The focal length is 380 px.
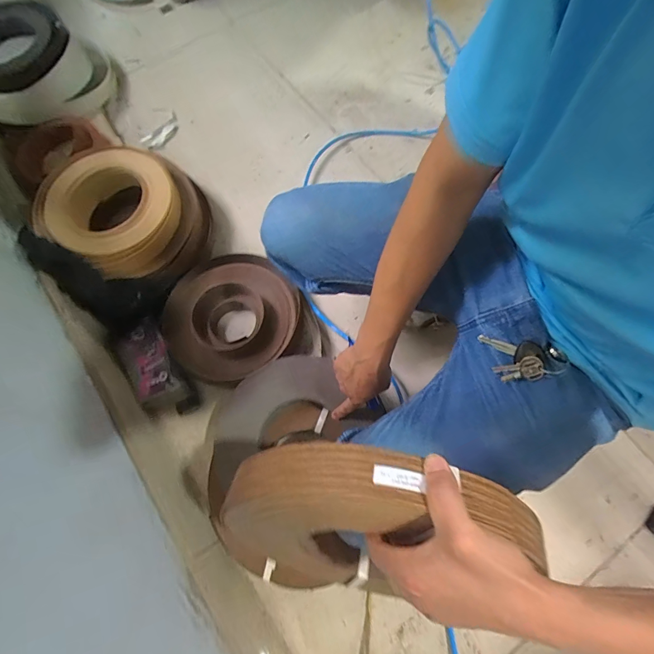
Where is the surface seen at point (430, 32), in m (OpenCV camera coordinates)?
(0.252, -0.719, 0.930)

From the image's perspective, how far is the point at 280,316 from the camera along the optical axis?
775mm

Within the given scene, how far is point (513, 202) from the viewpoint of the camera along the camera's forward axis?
36.3cm

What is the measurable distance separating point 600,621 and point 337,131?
1.052 meters

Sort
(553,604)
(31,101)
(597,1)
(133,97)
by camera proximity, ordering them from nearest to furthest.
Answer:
(597,1) → (553,604) → (31,101) → (133,97)

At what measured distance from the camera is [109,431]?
2.006 feet

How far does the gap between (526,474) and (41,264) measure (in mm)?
868

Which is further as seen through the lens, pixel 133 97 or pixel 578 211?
pixel 133 97

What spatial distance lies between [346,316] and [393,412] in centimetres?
36.4

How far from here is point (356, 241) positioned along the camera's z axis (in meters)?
0.514

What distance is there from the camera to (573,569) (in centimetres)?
67.0

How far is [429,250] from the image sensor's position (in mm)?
434

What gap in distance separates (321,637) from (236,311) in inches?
24.63

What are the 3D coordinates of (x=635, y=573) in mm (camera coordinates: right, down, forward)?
(526, 420, 650)

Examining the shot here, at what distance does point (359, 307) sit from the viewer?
83.8 cm

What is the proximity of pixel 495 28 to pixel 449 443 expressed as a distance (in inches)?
15.43

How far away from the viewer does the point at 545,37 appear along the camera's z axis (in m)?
0.250

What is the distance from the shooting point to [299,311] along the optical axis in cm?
78.1

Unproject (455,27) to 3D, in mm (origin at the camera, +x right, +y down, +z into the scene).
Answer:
(392, -916, 1167)

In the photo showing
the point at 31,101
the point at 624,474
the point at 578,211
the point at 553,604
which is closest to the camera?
the point at 553,604

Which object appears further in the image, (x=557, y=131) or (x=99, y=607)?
(x=99, y=607)

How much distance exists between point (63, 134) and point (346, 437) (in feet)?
3.228

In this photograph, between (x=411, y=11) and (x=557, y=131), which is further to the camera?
(x=411, y=11)
